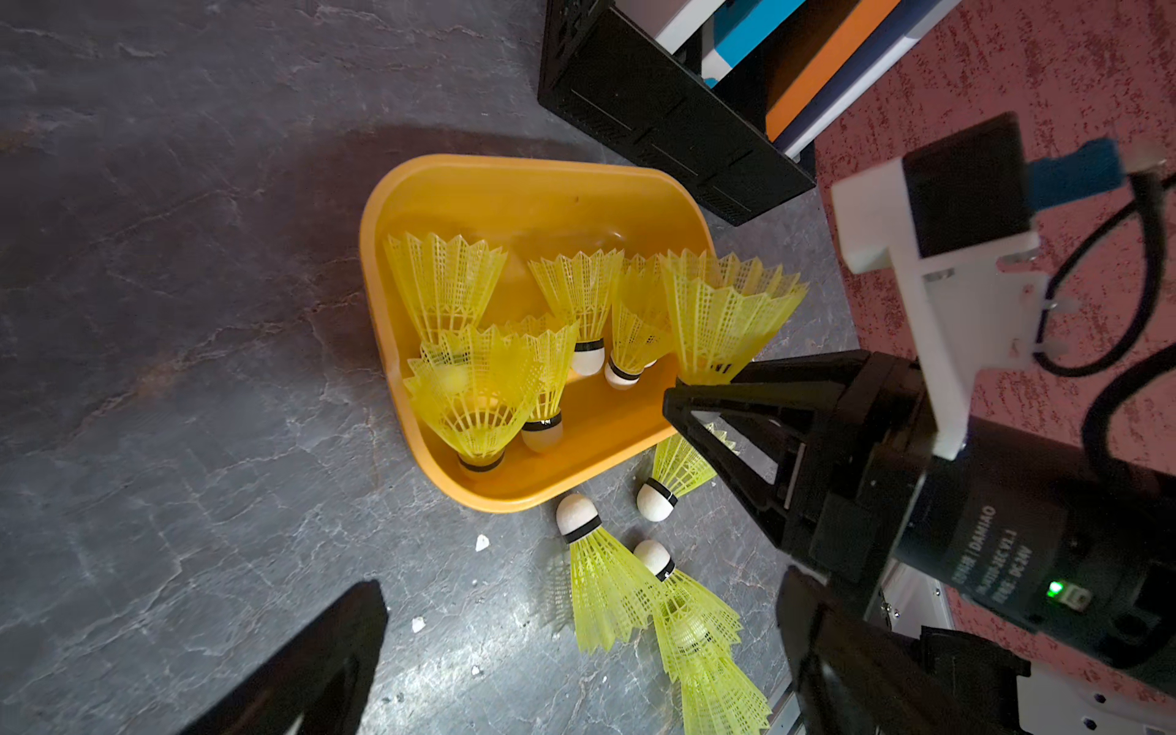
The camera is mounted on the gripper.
Teleop here, how wide is the neon yellow-green shuttlecock at (x=732, y=299) so I can set the jaws in mm? Just the number.
=> 54
dist the neon yellow-green shuttlecock at (x=732, y=299) to the orange-yellow plastic storage box at (x=541, y=207) in mm? Just the number.
=> 153
